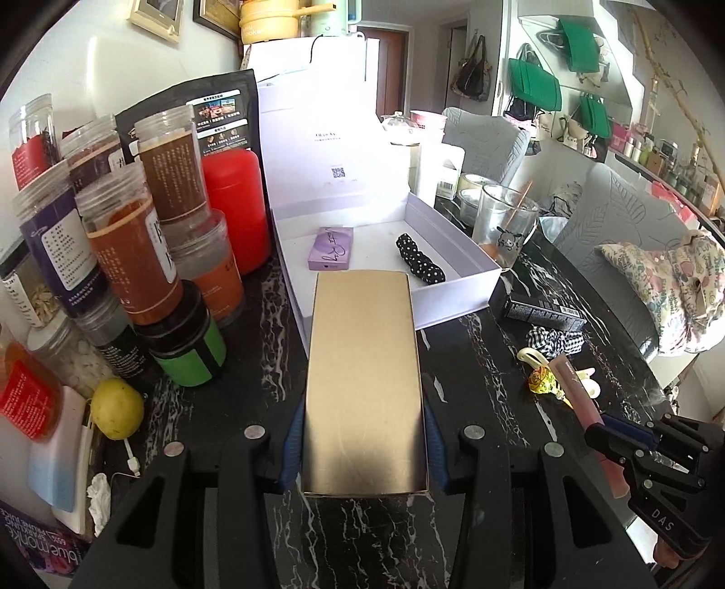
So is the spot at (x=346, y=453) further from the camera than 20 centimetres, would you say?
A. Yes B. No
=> B
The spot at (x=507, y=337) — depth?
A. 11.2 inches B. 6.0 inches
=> A
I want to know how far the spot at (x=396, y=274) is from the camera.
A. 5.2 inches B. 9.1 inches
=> A
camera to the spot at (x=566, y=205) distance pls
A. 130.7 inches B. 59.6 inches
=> B
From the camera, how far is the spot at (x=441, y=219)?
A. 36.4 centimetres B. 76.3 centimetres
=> A
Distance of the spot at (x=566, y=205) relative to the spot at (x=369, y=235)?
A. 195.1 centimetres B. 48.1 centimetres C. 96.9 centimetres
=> A
